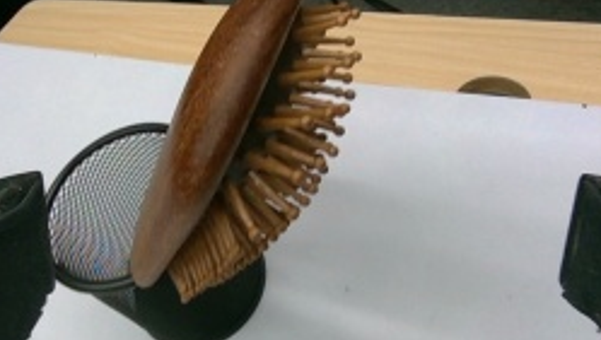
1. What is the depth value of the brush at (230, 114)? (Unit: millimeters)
That's 113 mm.
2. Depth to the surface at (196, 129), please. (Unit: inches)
Looks like 4.5 in.
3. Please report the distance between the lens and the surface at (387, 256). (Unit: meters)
Roughly 0.296 m.
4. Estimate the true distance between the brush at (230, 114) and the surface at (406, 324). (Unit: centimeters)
It comes to 19.6 cm.
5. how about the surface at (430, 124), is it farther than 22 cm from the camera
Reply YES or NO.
YES
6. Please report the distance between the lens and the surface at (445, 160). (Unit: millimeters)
About 323 mm.
